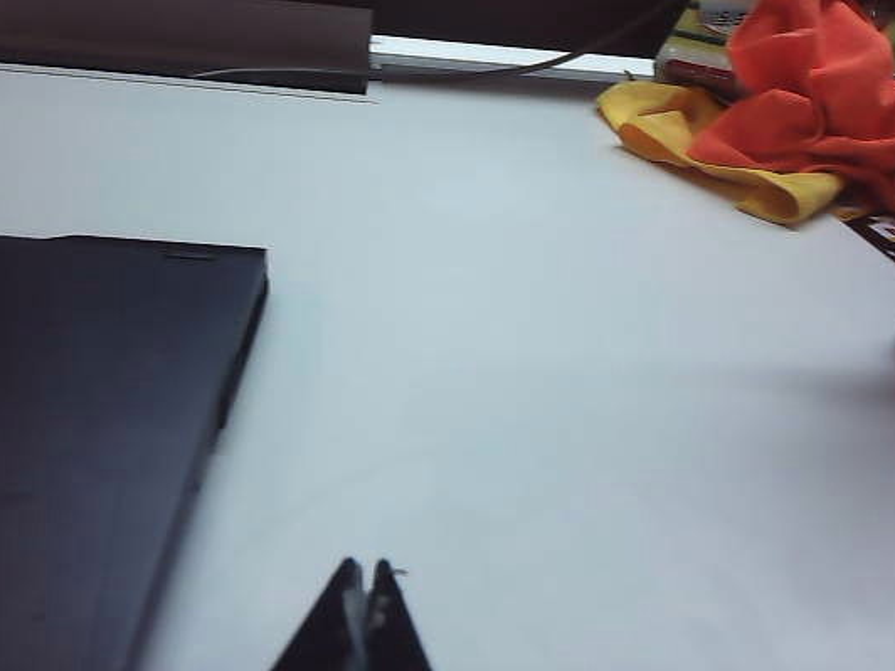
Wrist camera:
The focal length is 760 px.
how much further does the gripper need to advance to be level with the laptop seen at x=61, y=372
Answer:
Around 16.8 centimeters to go.
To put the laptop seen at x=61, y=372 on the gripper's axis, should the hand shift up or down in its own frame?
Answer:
You'd move down.
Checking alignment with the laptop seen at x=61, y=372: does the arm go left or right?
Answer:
My answer: left.
